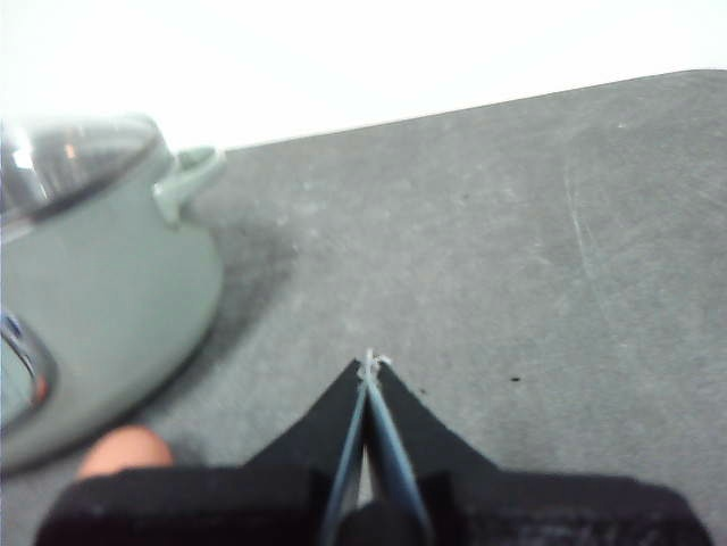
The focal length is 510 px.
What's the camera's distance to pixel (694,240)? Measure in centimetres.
In camera coordinates, pixel (694,240) has a depth of 36.1 cm.
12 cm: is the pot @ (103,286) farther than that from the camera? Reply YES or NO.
YES
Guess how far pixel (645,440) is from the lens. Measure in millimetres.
Relative to the camera, pixel (645,440) sits at a depth of 239 mm.
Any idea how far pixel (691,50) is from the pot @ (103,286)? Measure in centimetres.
The estimated distance from the pot @ (103,286) to pixel (691,50) is 73.3 cm.
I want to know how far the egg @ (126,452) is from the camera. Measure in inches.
The distance between the lens and the egg @ (126,452) is 9.7 in.
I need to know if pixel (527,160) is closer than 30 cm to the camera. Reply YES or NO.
NO
